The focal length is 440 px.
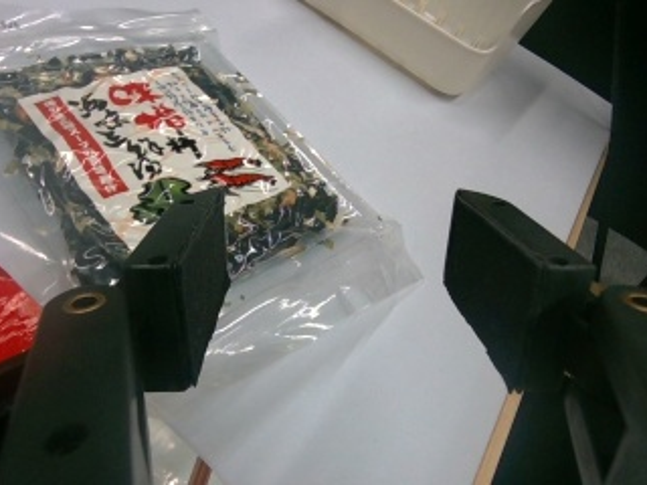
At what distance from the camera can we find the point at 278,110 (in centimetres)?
31.4

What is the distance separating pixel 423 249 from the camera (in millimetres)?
278

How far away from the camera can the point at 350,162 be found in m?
0.30

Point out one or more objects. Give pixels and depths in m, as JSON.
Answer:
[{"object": "bag", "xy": [156, 162], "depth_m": 0.227}]

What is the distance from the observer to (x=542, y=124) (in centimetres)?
43.6

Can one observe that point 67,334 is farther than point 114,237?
No

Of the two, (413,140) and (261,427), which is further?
(413,140)

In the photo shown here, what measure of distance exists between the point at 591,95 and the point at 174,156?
506mm

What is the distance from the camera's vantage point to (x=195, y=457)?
0.544 ft

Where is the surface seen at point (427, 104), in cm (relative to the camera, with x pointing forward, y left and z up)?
(38.8, -9.1, 12.2)

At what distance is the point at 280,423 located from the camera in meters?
0.19

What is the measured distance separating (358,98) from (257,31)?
10.6 centimetres

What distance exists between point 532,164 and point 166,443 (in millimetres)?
357

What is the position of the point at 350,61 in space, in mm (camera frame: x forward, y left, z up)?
(390, -24, 161)

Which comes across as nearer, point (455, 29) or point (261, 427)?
point (261, 427)

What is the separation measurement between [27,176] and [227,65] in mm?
162

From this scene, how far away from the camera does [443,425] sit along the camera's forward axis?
0.21 metres

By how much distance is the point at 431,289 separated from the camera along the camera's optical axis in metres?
0.26
